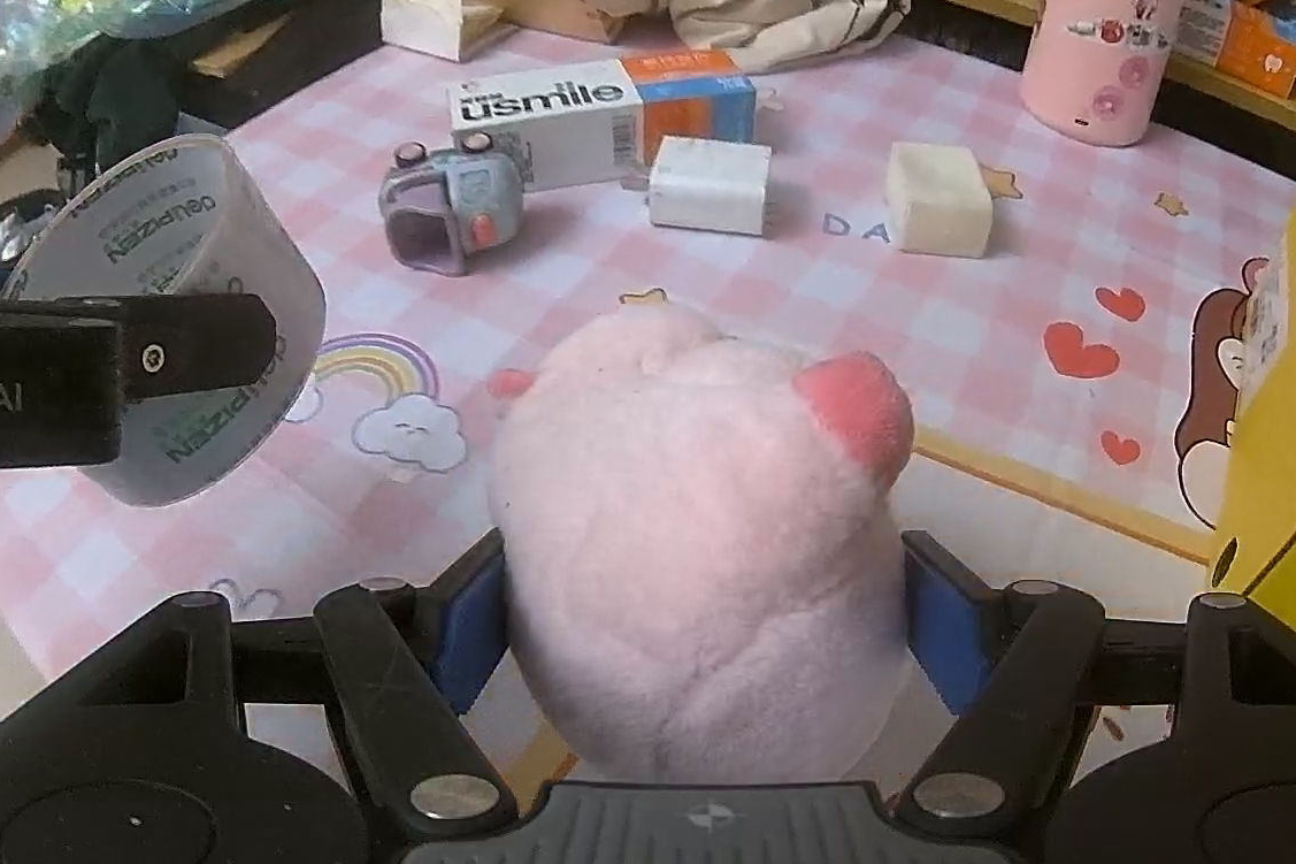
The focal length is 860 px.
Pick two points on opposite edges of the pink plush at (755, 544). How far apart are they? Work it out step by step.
Real size ≈ 5.4 cm
Edge pixels: (505, 544), (897, 544)
Size in pixels = 897 − 505 = 392 px
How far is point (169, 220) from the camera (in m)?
0.199
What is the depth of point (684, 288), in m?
0.353
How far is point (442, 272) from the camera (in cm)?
35.3
